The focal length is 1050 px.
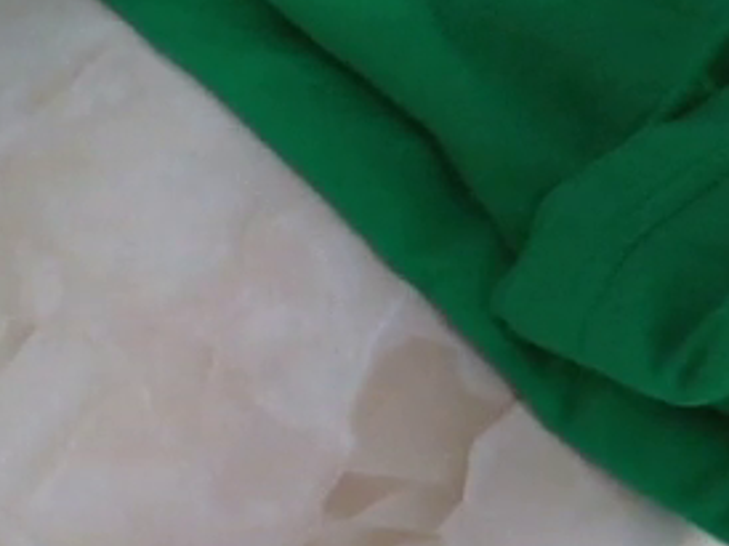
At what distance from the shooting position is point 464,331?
198 millimetres

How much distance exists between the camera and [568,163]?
0.20 m

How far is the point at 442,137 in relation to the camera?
0.21 meters

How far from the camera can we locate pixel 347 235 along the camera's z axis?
0.684 feet

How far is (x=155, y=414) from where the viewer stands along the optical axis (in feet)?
0.62

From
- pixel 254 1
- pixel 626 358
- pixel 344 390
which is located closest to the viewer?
pixel 626 358

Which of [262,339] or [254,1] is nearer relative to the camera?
[262,339]

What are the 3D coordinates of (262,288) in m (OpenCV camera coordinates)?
(-0.020, 0.003, 0.202)

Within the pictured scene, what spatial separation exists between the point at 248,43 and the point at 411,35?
1.39 inches

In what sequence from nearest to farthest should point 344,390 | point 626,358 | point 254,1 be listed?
1. point 626,358
2. point 344,390
3. point 254,1

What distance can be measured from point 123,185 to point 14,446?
0.06 meters

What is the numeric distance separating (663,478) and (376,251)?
0.226 feet

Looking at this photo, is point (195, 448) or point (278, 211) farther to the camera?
point (278, 211)

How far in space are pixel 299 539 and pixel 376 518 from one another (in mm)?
14

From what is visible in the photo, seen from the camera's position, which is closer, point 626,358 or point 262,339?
point 626,358

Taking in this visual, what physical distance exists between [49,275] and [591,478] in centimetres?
10.9

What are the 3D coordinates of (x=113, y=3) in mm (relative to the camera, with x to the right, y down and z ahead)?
(-53, -56, 230)

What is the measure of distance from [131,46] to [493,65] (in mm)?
76

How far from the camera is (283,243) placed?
8.16 inches

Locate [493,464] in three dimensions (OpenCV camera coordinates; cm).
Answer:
(2.3, 3.5, 18.8)

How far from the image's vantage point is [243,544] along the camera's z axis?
0.587ft

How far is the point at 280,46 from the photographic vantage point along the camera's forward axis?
8.71 inches

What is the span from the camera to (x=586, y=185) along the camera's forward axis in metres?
0.19
